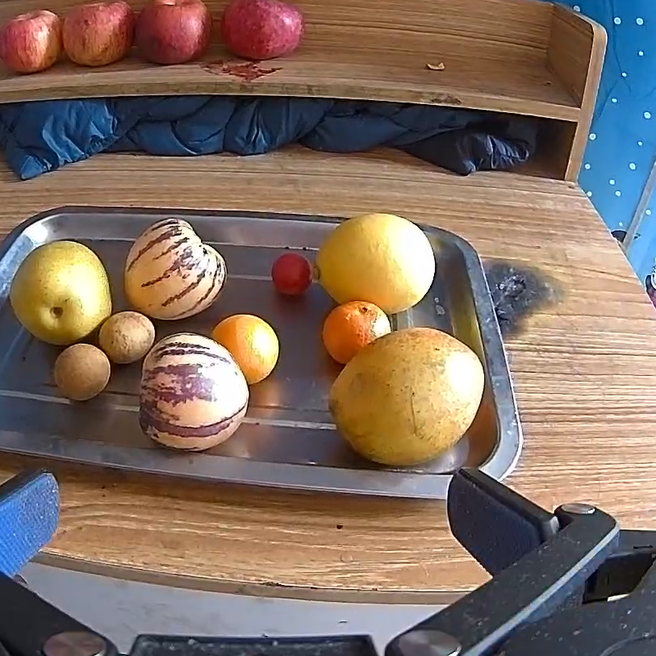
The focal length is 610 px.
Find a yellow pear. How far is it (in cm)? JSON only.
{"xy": [60, 290], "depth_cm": 28.3}
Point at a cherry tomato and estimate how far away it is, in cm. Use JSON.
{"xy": [291, 273], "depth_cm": 34.0}
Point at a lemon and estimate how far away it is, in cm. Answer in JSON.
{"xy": [374, 262], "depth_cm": 30.3}
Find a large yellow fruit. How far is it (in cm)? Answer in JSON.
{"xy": [407, 395], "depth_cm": 22.6}
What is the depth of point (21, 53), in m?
0.467
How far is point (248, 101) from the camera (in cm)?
47.8
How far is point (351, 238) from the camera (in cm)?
30.8
